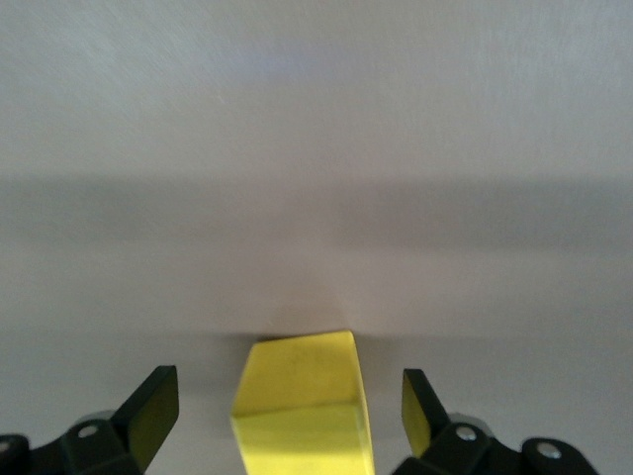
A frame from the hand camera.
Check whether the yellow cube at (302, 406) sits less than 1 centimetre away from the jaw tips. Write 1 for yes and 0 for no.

0

